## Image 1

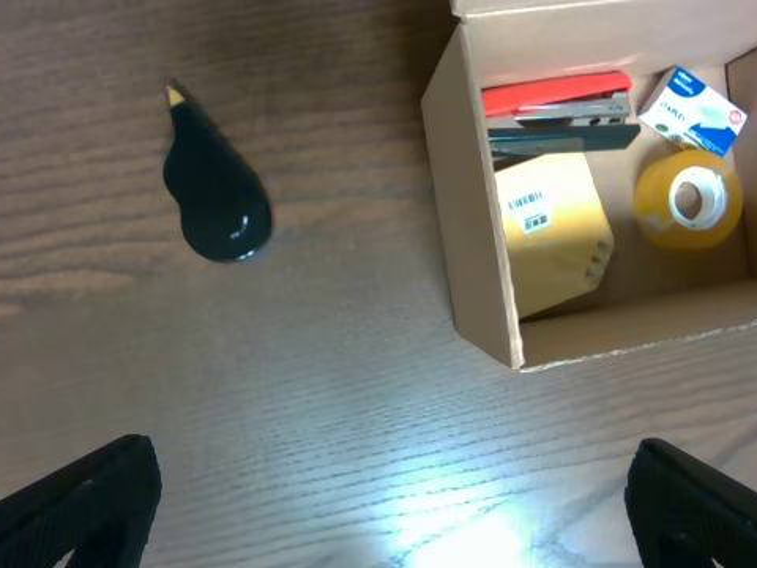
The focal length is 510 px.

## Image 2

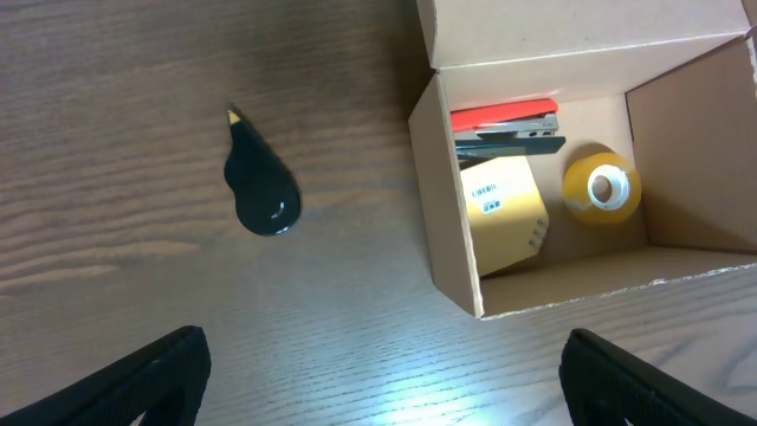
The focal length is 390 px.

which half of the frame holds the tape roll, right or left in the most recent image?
Right.
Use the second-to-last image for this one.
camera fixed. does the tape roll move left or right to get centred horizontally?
Left.
